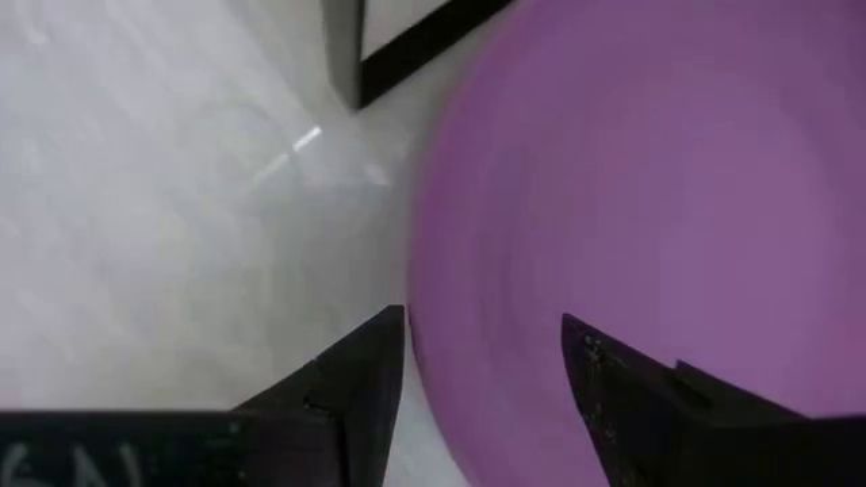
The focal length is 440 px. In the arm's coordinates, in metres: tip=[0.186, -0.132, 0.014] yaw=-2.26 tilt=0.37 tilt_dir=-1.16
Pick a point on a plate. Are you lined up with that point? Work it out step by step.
Plate: at (642, 200)
Going straight down, the gripper lands at: (453, 303)
Offset right in the image ~ 0.066 m
Offset up in the image ~ 0.032 m
Image right, in the arm's axes = (cos(yaw), sin(yaw)) = (cos(-2.26), sin(-2.26)) = (-0.636, -0.772)
Image up, in the arm's axes = (-sin(yaw), cos(yaw)) = (0.772, -0.636)
Move = offset right * image right + offset up * image up = 0.066 * (-0.636, -0.772) + 0.032 * (0.772, -0.636) = (-0.017, -0.071) m
Goal = tip + move = (0.186, -0.132) + (-0.017, -0.071) = (0.169, -0.203) m
Distance to move = sqrt((-0.017)**2 + (-0.071)**2) = 0.073 m
Lined up (within 0.02 m)? 0.073 >= 0.02, so no
